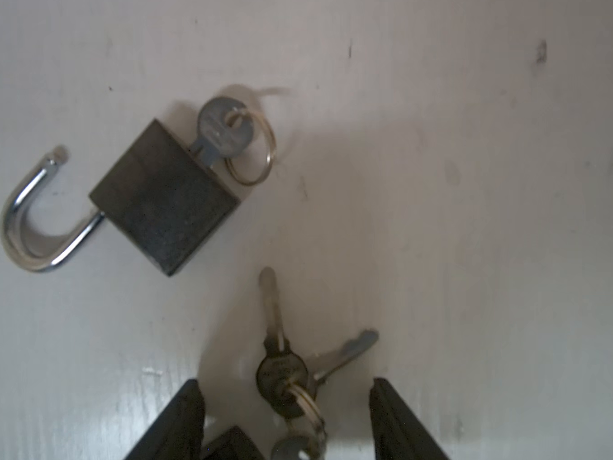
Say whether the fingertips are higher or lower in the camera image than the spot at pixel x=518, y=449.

higher

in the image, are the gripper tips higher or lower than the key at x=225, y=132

lower

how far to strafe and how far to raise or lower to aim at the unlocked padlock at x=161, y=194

0.033 m left; 0.057 m up

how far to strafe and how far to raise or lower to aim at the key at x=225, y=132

0.017 m left; 0.070 m up

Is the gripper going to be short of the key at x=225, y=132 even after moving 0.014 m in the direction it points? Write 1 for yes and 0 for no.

1

